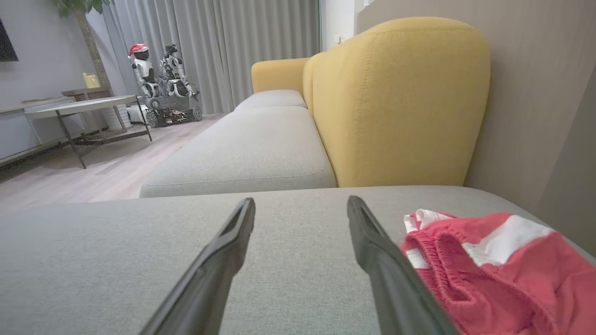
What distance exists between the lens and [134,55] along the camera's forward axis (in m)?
3.022

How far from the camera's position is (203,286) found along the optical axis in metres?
0.065

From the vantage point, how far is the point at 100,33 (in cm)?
293.9

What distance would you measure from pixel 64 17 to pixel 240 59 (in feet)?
6.736

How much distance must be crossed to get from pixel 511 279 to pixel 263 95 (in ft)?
7.757

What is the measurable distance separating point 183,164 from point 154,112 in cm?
285.0

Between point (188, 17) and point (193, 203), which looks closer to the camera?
point (193, 203)

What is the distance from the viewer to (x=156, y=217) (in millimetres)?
381

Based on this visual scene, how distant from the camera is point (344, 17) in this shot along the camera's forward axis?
1.778 m

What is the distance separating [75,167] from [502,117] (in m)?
2.590

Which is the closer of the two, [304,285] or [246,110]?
[304,285]

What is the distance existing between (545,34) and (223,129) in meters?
0.985

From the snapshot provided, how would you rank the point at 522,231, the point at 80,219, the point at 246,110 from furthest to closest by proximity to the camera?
the point at 246,110 > the point at 80,219 > the point at 522,231

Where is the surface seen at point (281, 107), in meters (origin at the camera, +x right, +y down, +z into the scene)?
(-0.105, -0.498, 1.444)

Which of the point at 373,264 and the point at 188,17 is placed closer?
the point at 373,264

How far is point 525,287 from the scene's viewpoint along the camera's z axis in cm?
16.5

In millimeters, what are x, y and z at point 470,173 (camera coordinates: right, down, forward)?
(427, -31, 560)

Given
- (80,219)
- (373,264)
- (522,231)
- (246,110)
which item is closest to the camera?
(373,264)

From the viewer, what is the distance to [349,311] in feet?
0.711

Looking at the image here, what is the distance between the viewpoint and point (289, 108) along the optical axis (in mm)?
1411

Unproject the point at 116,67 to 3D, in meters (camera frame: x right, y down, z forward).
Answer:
(-2.662, -1.747, 3.259)

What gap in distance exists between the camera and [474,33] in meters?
0.432

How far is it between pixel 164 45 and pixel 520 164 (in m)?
4.170
